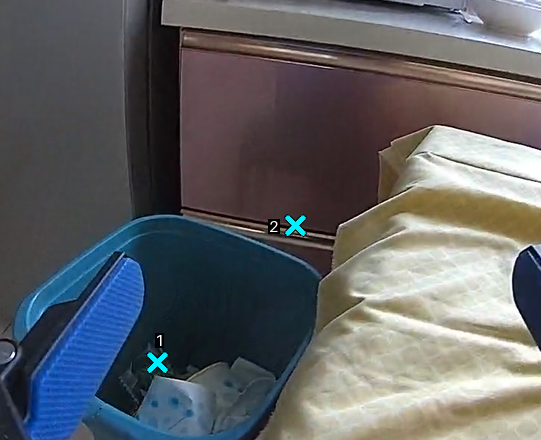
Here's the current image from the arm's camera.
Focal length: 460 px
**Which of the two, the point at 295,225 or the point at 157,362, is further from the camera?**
the point at 295,225

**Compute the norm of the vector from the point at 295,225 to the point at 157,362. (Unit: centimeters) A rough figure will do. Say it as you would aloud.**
forty-two centimetres

